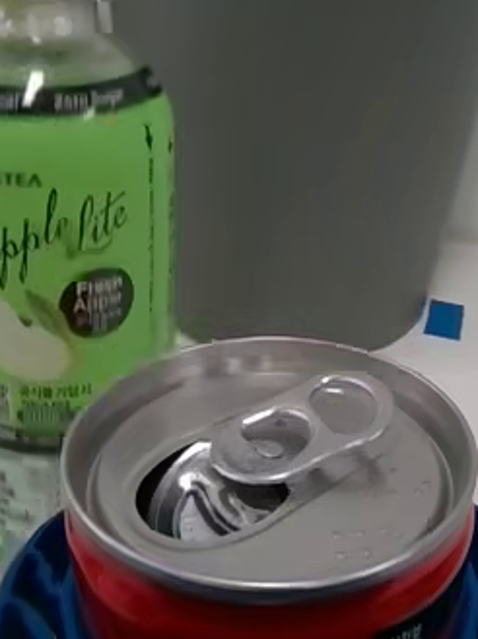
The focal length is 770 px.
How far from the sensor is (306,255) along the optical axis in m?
0.333

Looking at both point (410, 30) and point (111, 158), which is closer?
point (111, 158)

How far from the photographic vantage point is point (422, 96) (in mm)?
297

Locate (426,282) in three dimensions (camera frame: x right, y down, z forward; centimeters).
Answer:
(9.7, -1.9, 38.9)

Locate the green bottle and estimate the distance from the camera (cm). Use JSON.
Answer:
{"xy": [51, 290], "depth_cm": 18.3}

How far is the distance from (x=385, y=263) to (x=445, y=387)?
0.215 feet

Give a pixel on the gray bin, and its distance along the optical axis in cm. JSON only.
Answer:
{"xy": [331, 76], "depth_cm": 28.3}

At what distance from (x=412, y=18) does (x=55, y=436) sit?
7.66 inches

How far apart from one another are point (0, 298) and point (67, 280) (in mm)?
17

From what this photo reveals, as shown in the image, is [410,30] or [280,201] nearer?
[410,30]

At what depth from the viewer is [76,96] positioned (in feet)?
0.546

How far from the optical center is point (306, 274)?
33.9 centimetres

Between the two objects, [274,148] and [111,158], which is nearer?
[111,158]

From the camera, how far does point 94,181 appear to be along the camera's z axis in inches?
6.76

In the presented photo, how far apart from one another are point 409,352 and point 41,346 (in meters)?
0.232

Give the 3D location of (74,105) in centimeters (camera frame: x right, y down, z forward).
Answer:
(-3.6, -4.7, 16.6)

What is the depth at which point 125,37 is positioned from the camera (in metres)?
0.311

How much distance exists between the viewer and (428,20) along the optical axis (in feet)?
0.906

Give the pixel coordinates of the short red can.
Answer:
[271, 542]

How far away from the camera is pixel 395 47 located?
0.279 metres
